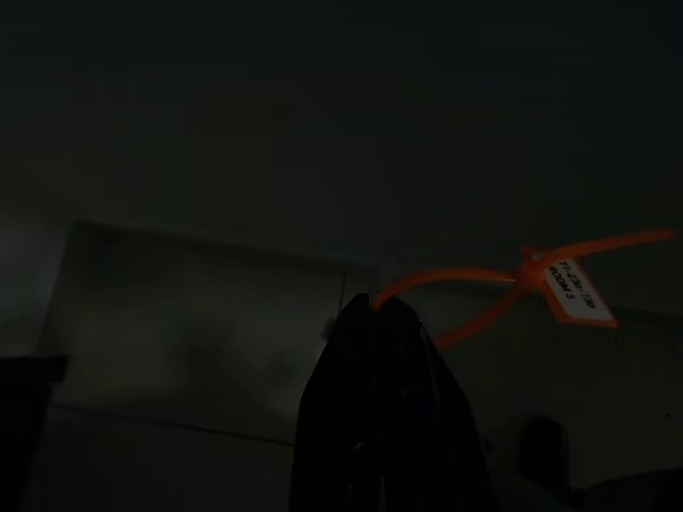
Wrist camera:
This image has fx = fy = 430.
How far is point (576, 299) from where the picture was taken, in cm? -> 10.5 centimetres from the camera.
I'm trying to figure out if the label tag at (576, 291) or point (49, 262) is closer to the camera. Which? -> The label tag at (576, 291) is the nearer one.
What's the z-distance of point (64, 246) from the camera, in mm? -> 607 millimetres, roughly.
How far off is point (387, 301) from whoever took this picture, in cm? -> Approximately 10.2 centimetres.
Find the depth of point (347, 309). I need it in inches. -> Depth: 4.0 inches.
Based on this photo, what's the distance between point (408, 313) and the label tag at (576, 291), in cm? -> Around 4.7 centimetres.
